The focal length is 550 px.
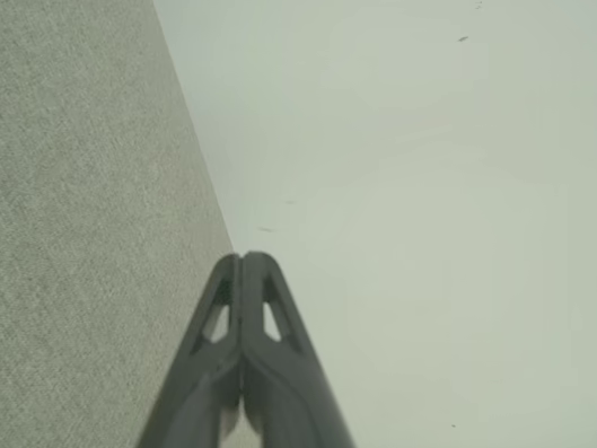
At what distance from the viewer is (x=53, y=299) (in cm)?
23.0

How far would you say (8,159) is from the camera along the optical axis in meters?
0.218

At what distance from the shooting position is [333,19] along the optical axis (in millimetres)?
482

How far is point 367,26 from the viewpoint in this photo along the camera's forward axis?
0.482 meters

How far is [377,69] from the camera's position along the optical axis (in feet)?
1.621

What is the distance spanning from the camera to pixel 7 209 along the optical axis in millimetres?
214

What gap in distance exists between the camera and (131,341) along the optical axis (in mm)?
280

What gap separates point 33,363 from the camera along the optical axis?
0.692ft

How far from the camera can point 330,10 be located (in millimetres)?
480
